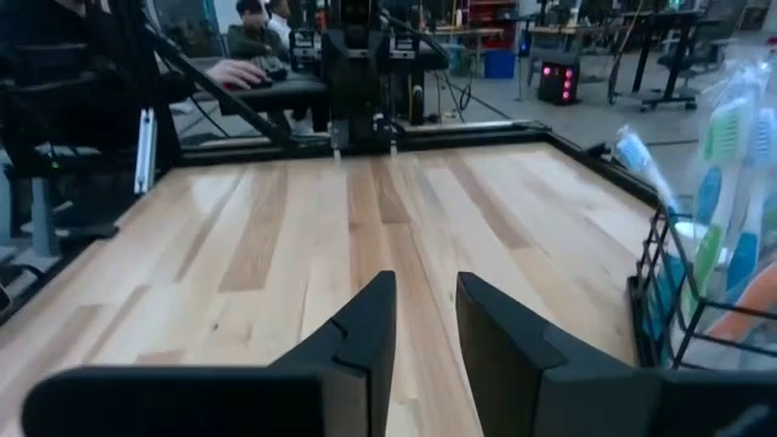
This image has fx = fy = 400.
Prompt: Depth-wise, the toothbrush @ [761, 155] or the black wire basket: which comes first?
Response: The toothbrush

